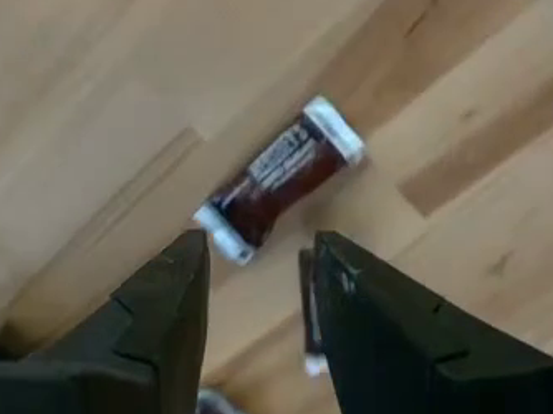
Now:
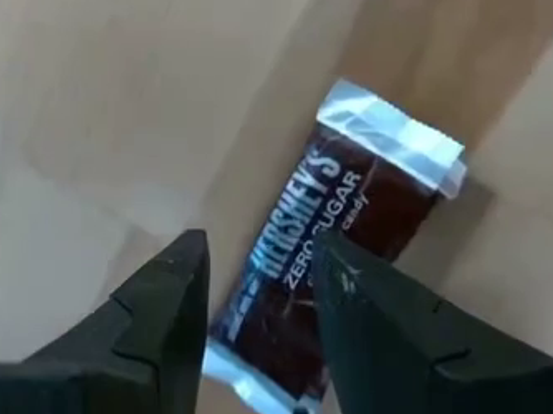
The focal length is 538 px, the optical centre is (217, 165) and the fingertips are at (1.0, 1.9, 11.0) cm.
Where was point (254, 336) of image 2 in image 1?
[236, 208]
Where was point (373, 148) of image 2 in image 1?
[326, 132]
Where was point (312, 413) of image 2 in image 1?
[250, 254]
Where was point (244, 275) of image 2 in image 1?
[242, 176]
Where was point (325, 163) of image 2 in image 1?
[301, 131]
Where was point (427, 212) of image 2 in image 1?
[339, 168]
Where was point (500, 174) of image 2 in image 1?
[375, 153]
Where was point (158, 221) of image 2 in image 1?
[203, 125]
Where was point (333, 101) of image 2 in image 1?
[314, 105]
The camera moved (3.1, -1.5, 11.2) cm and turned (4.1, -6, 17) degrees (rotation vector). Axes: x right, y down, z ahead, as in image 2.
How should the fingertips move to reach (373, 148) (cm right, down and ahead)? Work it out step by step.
In image 1: (326, 132)
Lens distortion: small, but the point shifts too little to triangulate reliably
Estimated depth ≈ 10.6 cm
Right of the camera = (x − centre x) × depth ÷ focal length = (373 − 217) × 10.6 ÷ 538 = 3.1 cm
Down from the camera = (y − centre y) × depth ÷ focal length = (148 − 165) × 10.6 ÷ 538 = -0.3 cm
From the fingertips = (right, down, depth) − fingertips = (3.1, -0.3, 10.6) − (1.0, 1.9, 11.0) = (2.1, -2.2, -0.4) cm
Between the fingers? no
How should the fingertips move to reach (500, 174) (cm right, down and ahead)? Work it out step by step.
In image 1: (375, 153)
Lens distortion: small
Without the rotation = (375, 153) rotated by (-4.1, 6, -17) degrees = (432, 135)
Disparity in x = 432 − 500 = -68 px
Pixels from centre = 432 − 217 = 215 px
Depth = (focal length × move right − pixels from centre × move ahead) ÷ disparity = (538 × 3.1 − 215 × 11.2) ÷ (-68) = (1667.8 − 2408) ÷ (-68) = -740.2 ÷ (-68) = 10.9 cm
Right of the camera = (x − centre x) × depth ÷ focal length = (500 − 217) × 10.9 ÷ 538 = 5.7 cm
Down from the camera = (y − centre y) × depth ÷ focal length = (174 − 165) × 10.9 ÷ 538 = 0.2 cm
From the fingertips = (right, down, depth) − fingertips = (5.7, 0.2, 10.9) − (1.0, 1.9, 11.0) = (4.7, -1.7, -0.1) cm
Between the fingers? maybe
